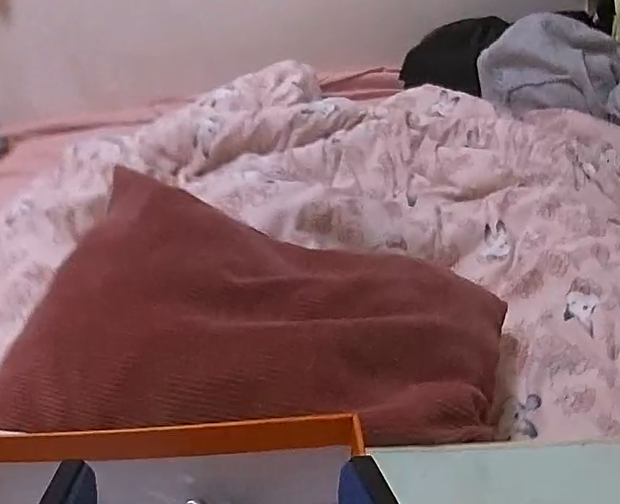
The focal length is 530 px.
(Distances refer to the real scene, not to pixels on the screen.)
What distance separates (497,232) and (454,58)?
548 mm

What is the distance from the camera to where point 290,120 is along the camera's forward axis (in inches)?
34.55

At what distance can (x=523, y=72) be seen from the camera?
0.940 m

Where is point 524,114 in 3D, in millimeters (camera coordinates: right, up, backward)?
(418, 272, -932)

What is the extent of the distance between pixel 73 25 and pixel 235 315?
1.194 m

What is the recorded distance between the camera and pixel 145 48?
1.209 metres

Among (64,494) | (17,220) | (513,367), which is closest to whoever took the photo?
(64,494)

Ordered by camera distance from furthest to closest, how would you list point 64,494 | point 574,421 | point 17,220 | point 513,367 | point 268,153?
point 268,153
point 17,220
point 513,367
point 574,421
point 64,494

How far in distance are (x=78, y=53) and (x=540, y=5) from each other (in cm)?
115.5

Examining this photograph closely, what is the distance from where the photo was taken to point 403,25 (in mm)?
1156

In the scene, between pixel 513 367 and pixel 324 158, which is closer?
pixel 513 367

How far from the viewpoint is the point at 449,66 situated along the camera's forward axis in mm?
1046

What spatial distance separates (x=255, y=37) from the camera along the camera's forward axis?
1194 millimetres

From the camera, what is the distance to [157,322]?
306 millimetres

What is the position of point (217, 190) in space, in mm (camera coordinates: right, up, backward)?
(-104, 72, -595)

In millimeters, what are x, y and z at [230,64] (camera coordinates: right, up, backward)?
(-179, 468, -1233)

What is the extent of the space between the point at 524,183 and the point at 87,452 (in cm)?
66.1

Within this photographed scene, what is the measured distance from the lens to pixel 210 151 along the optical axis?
88.8 cm

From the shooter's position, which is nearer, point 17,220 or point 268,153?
point 17,220

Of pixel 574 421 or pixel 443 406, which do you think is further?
pixel 574 421

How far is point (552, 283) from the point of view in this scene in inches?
21.88

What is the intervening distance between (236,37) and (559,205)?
866mm

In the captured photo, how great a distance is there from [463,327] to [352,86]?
0.931m
